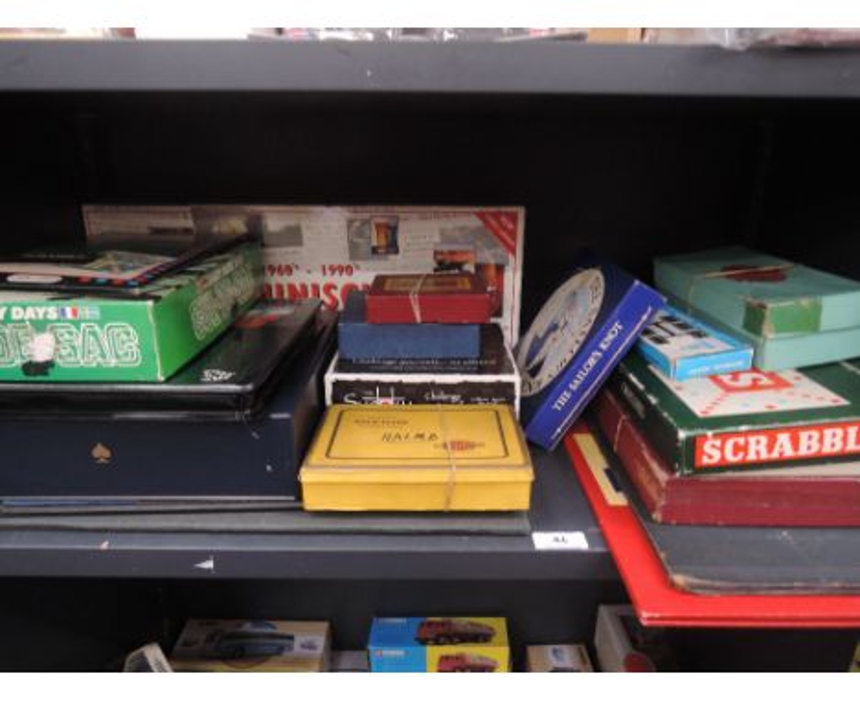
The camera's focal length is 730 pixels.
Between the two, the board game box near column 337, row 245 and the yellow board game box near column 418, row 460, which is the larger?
the board game box
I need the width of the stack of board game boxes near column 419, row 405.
18.1 centimetres
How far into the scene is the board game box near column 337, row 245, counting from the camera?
69.9 centimetres
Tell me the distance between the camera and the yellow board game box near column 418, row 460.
50.0 centimetres
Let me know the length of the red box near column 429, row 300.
9.8 centimetres
